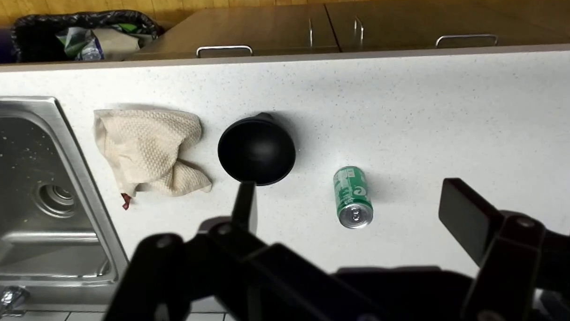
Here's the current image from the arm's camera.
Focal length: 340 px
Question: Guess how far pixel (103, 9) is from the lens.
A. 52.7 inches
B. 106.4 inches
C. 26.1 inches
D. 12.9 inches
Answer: A.

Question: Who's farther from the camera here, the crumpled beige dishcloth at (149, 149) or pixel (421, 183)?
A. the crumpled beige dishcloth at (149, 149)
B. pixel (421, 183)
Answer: B.

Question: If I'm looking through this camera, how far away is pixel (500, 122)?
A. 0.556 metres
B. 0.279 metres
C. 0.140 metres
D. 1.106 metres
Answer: A.

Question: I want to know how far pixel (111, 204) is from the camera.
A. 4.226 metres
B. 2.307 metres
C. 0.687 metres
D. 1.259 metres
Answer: C.

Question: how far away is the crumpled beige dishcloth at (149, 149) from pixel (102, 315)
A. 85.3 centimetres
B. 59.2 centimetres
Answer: B.

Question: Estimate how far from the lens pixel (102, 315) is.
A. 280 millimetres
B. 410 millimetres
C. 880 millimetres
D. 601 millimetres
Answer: C.

